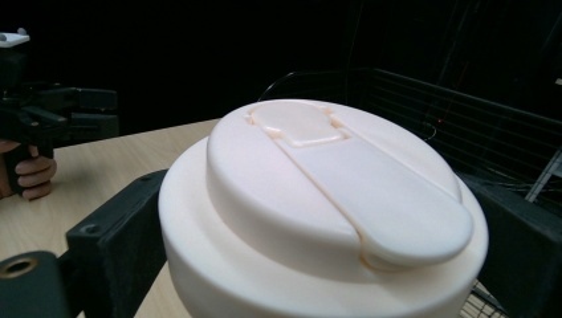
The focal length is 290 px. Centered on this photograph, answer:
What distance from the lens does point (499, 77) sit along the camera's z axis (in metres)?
1.38

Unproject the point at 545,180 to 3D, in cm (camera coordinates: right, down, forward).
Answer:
(141.4, 11.8, 152.8)

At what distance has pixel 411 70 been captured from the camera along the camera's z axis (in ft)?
4.89

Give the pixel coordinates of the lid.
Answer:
[318,192]

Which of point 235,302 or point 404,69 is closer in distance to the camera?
point 235,302

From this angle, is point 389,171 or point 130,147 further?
point 130,147

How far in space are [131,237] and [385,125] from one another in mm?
79

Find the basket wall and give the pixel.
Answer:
[464, 119]

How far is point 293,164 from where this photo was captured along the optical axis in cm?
7.1

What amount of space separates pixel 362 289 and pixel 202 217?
3.8 cm

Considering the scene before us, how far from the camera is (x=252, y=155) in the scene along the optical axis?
0.07 m

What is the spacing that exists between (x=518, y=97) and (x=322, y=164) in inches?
65.11

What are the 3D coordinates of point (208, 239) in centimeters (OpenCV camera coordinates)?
(-1.6, 1.7, 6.2)

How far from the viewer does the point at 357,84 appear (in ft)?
5.41

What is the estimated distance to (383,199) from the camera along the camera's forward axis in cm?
6.4

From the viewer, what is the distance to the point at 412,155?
0.08 m

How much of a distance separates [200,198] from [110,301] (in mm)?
29

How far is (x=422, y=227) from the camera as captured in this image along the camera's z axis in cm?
5.9

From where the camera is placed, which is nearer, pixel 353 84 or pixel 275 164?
pixel 275 164
